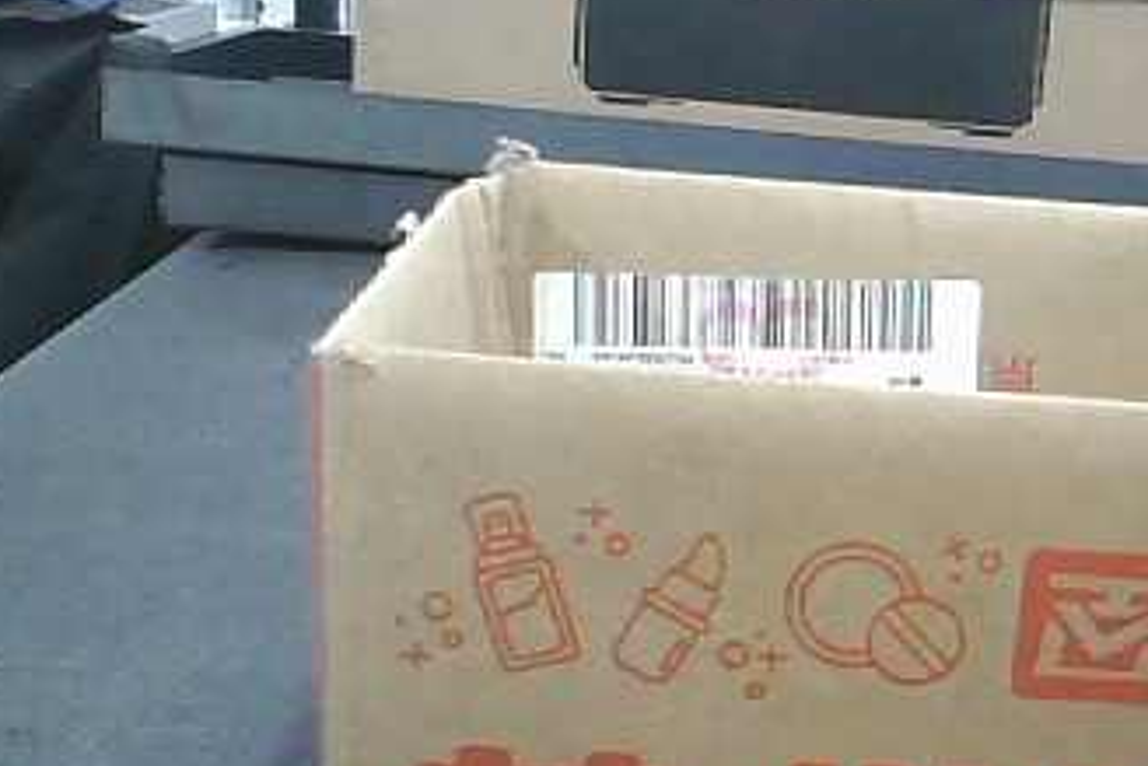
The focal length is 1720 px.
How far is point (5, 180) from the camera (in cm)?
99.5
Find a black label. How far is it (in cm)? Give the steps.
Location: (813, 36)
Endpoints: (579, 15), (1040, 57)
Span in pixels = √((1040 - 579)² + (57 - 15)²) = 463 px
True span ≈ 24.4 cm
Distance from the camera = focal length × true span / span in pixels = 1720 × 24.4 / 463 = 90.6 cm
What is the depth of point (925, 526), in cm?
23.2
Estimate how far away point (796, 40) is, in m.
0.91
